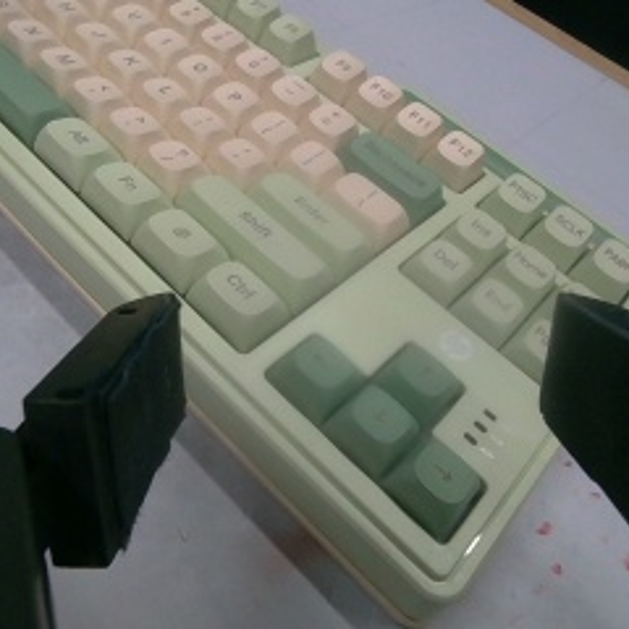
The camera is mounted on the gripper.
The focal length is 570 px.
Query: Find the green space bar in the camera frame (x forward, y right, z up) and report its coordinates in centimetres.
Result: (17.4, -9.8, 7.1)
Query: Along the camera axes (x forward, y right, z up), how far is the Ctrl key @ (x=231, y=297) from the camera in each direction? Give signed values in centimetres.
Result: (14.5, -2.2, 0.4)
